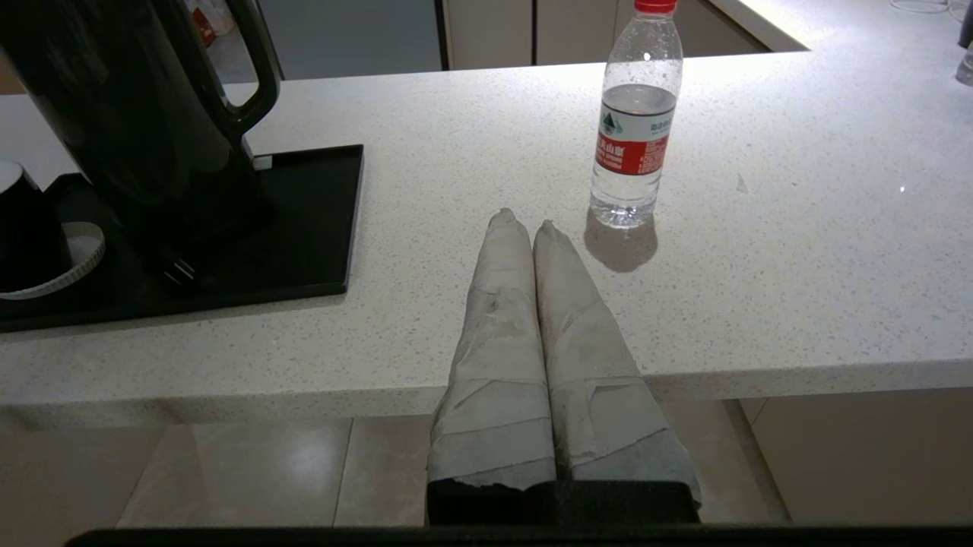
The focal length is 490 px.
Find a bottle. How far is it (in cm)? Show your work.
Location: (637, 125)
Edge pixels: (599, 115), (671, 123)
Apparent span = sqrt((671 - 599)^2 + (123 - 115)^2) = 72 px
Real span ≈ 5.9 cm
Distance from the camera = focal length * real span / apparent span = 490 * 5.9 / 72 = 40.2 cm
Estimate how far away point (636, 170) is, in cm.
42.0
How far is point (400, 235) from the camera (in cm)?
47.5
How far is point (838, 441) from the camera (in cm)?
84.4
